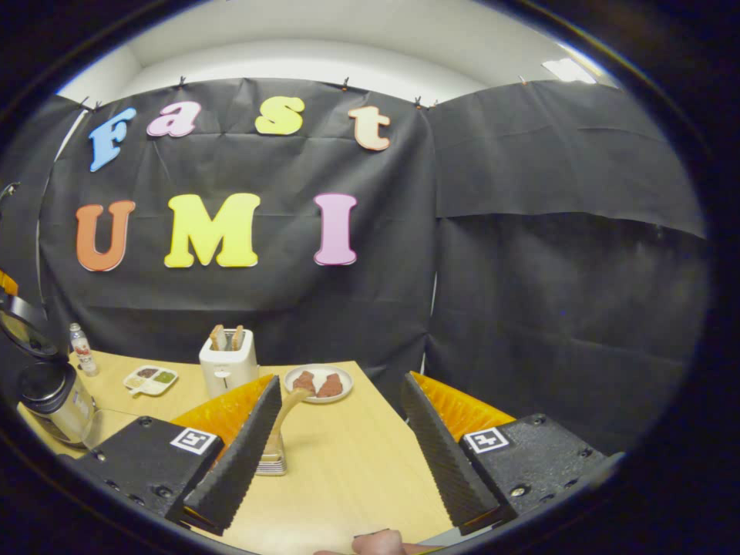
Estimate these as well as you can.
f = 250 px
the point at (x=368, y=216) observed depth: 98.9 cm
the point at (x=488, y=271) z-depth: 86.9 cm
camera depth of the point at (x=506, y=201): 78.3 cm
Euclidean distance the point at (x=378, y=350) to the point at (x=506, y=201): 86.8 cm
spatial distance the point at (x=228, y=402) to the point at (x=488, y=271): 93.8 cm
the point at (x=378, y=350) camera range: 105.0 cm
